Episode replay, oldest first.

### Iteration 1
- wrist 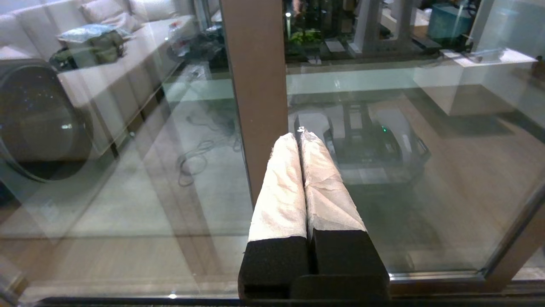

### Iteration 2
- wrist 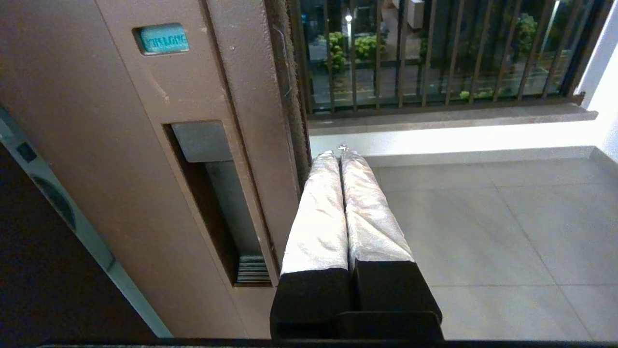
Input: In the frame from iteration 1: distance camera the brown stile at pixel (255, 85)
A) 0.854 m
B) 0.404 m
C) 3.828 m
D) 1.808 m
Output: B)
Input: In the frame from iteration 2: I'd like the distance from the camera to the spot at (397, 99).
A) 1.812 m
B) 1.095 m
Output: A)
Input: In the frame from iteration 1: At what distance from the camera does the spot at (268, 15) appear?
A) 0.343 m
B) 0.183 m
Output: A)
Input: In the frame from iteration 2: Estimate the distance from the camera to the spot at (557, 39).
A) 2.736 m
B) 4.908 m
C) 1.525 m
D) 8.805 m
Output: C)
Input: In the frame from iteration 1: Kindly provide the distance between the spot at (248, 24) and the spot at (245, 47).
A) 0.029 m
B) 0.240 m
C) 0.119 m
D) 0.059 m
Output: A)
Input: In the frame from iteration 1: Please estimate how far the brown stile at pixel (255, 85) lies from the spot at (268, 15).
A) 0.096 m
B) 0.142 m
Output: A)
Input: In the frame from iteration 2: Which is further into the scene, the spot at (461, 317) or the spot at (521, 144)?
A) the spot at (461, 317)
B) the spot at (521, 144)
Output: B)
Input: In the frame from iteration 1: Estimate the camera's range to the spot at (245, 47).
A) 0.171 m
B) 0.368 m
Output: B)
